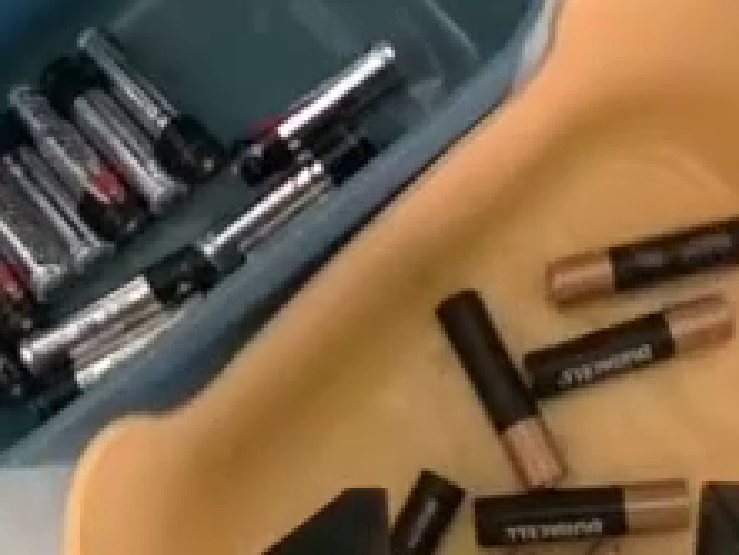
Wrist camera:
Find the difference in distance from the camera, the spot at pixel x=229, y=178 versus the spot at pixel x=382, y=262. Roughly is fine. 3 cm.
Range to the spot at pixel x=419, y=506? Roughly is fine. 22 cm.
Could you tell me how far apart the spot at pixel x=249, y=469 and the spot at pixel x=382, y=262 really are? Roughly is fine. 5 cm.
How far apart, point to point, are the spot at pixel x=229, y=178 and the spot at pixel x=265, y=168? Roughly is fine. 1 cm.
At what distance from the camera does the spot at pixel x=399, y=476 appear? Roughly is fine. 22 cm.
